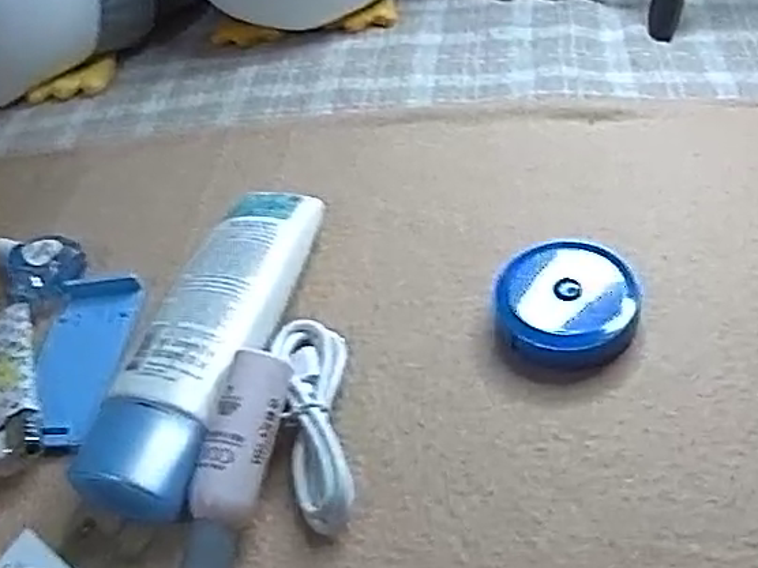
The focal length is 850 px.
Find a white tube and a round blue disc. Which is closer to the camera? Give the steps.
White tube: pixel (135, 463), depth: about 24.2 cm
Round blue disc: pixel (566, 297), depth: about 28.1 cm
Depths: 24.2 < 28.1
Closer to the camera: white tube
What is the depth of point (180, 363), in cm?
26.4
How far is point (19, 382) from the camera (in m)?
0.288
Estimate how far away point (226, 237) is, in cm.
30.8
